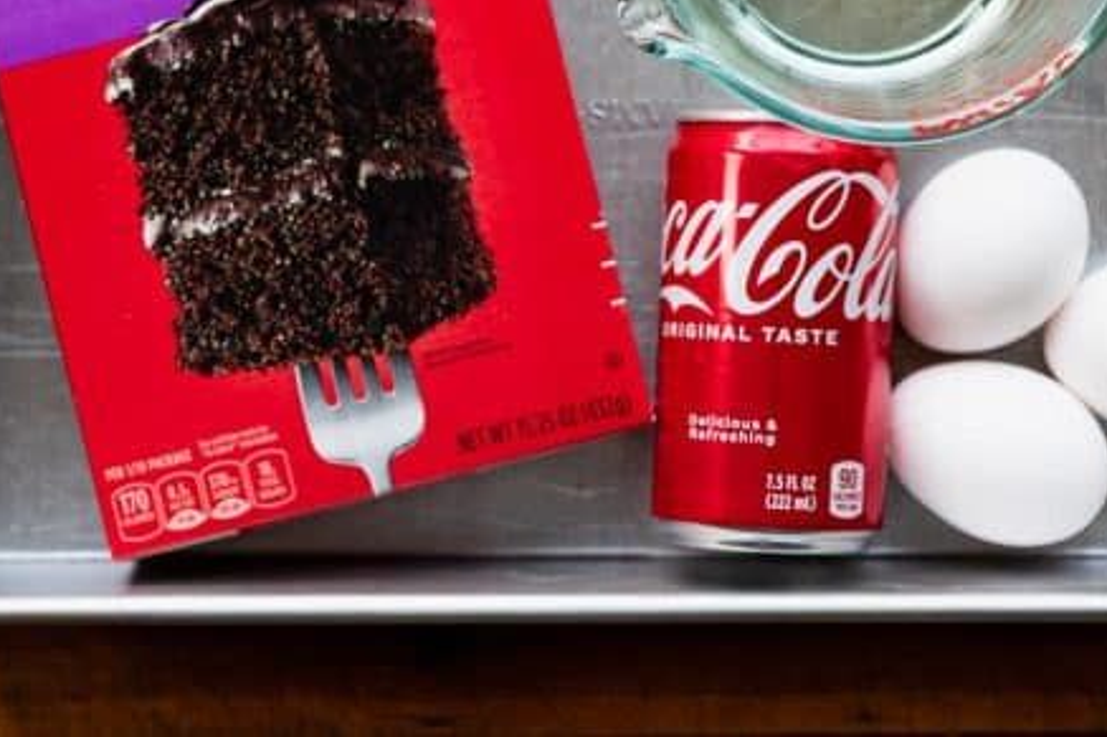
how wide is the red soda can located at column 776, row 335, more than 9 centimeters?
No
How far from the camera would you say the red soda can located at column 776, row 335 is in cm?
68.7 centimeters
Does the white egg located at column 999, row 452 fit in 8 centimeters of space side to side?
Yes
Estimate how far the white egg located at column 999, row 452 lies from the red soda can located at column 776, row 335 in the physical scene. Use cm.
6.2 centimeters
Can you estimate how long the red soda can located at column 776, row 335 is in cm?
10.4 centimeters
